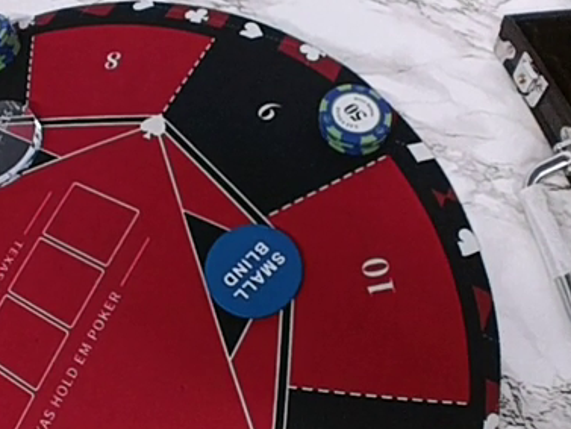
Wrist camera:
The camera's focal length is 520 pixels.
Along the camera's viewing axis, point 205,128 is 296 mm out.
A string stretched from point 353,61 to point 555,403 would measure 231 mm.
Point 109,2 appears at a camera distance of 346 mm.
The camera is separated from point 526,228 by 275 mm.
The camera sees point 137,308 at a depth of 250 mm.
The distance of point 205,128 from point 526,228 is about 191 mm.
